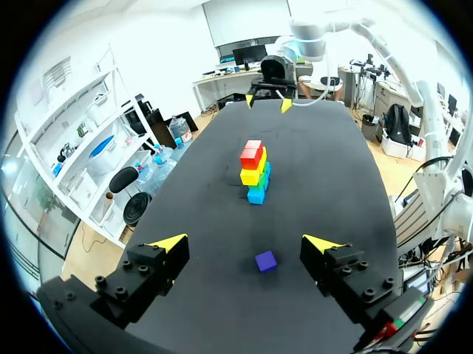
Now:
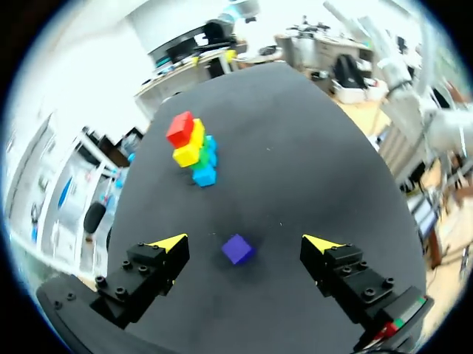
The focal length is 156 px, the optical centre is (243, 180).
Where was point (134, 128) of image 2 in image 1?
[186, 113]
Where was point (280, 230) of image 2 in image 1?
[300, 257]
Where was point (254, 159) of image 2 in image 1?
[298, 196]
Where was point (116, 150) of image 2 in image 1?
[162, 126]
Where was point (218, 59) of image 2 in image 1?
hidden
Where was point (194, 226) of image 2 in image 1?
[235, 232]
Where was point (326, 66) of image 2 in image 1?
[379, 112]
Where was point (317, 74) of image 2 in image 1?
[370, 118]
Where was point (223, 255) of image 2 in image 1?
[254, 264]
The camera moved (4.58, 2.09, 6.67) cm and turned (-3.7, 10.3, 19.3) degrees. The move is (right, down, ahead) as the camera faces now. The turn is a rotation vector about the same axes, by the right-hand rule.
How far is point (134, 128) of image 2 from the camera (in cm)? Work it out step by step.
Same point in image 1: (186, 113)
Lens distortion: too large to triangulate
Depth ≈ 169.4 cm
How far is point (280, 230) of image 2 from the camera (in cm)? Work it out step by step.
Same point in image 1: (300, 257)
Lens distortion: too large to triangulate
Depth ≈ 21.2 cm
